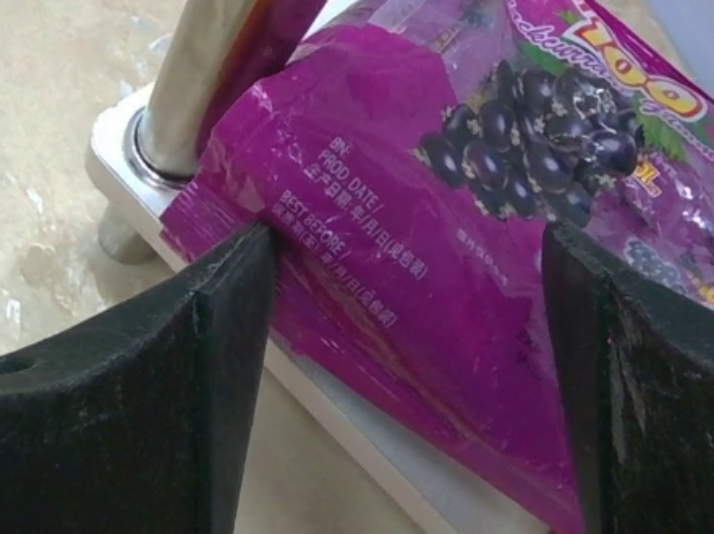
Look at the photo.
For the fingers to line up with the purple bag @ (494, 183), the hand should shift 0.02 m to the right.
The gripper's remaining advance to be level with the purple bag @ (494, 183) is 0.02 m.
